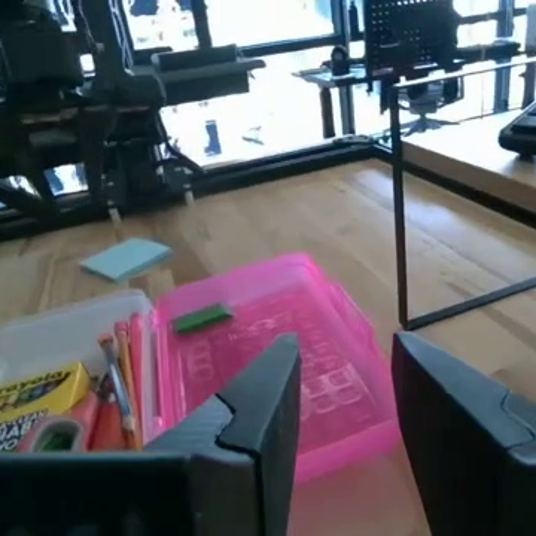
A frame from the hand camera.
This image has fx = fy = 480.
Relative to the gripper, the tiny green eraser located at (x=200, y=319) is on the left.
The axial distance from the jaws to the tiny green eraser located at (x=200, y=319) is 26.5 cm.
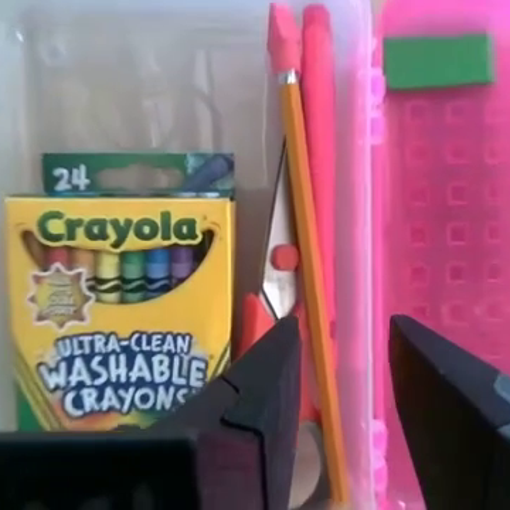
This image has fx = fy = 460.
Relative to the gripper, the green eraser located at (x=429, y=63) is on the right.
The axial distance from the jaws to the green eraser located at (x=429, y=63) is 10.3 cm.
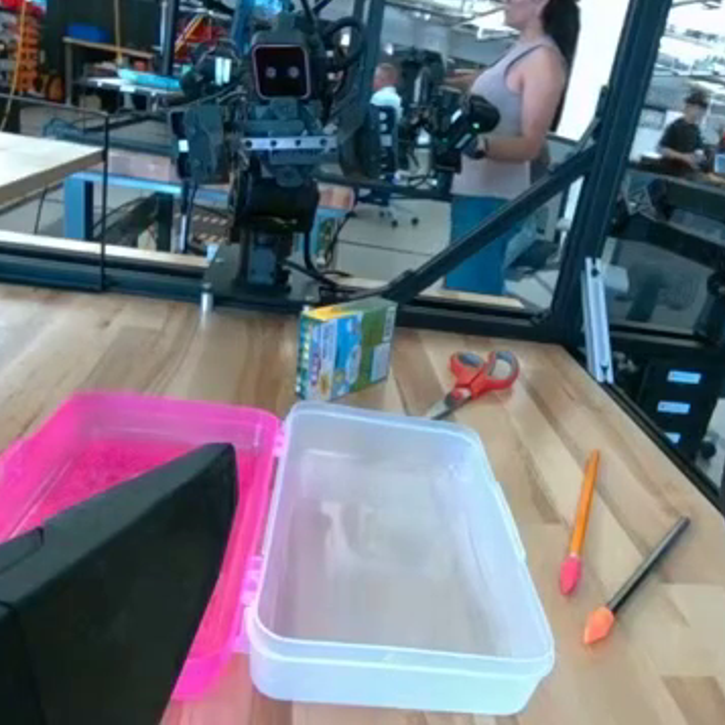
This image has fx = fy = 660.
Relative to the gripper, the yellow-green crayon box located at (x=346, y=330) is on the left.
The axial distance from the jaws to the yellow-green crayon box located at (x=346, y=330) is 41.8 cm.
